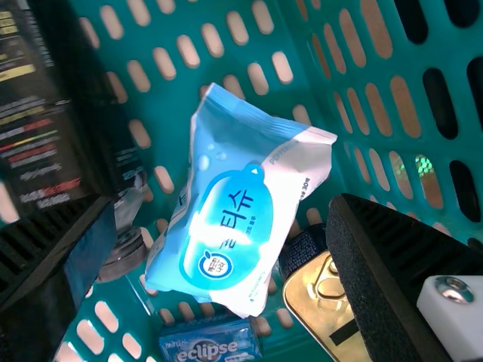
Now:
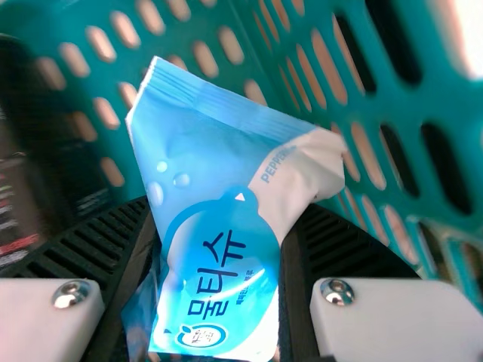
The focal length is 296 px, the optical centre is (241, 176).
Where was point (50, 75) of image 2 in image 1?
[92, 32]
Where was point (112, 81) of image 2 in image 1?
[152, 42]
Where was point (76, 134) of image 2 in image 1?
[113, 92]
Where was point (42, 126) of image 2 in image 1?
[83, 80]
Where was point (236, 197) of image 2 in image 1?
moved
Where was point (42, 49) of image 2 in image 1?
[87, 5]
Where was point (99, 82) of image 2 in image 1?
[139, 42]
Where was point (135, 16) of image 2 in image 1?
out of view
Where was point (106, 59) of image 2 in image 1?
[148, 20]
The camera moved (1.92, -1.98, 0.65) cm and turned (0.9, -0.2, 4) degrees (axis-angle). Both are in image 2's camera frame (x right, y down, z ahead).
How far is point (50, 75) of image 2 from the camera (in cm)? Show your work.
Match in image 1: (92, 32)
Lens distortion: small
Corrected for the turn = (92, 32) rotated by (-0.9, 0.2, -4) degrees = (85, 49)
Parallax in x = 85 − 50 = 35 px
Pixels from centre = 85 − 241 = -156 px
Depth = (focal length × move right − pixels from centre × move ahead) ÷ parallax = (296 × 1.92 − (-156) × 0.65) ÷ 35 = (568.32 − (-101.4)) ÷ 35 = 669.72 ÷ 35 = 19.1 cm
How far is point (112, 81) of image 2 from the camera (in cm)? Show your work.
Match in image 1: (152, 42)
Lens distortion: small
Corrected for the turn = (152, 42) rotated by (-0.9, 0.2, -4) degrees = (145, 54)
Parallax in x = 145 − 112 = 33 px
Pixels from centre = 145 − 241 = -96 px
Depth = (focal length × move right − pixels from centre × move ahead) ÷ parallax = (296 × 1.92 − (-96) × 0.65) ÷ 33 = (568.32 − (-62.4)) ÷ 33 = 630.72 ÷ 33 = 19.1 cm
